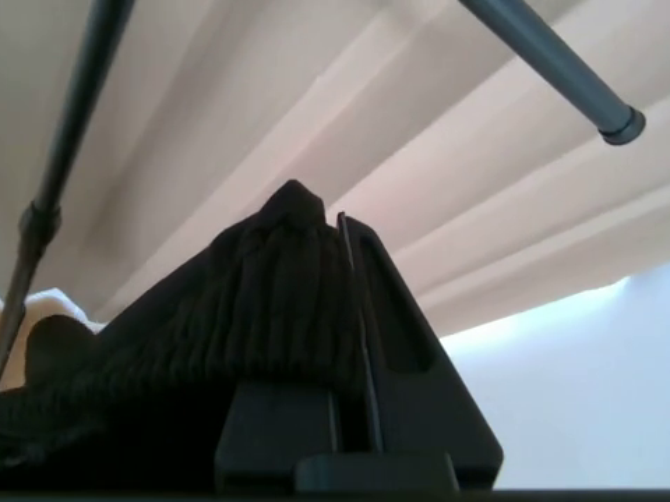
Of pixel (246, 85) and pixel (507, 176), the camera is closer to pixel (246, 85).
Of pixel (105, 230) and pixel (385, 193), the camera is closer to pixel (385, 193).
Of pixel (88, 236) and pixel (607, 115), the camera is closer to pixel (607, 115).
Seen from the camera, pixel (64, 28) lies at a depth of 18.3 in.
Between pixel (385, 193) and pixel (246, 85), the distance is 10.5 in.
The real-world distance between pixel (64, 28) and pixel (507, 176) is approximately 23.2 in.
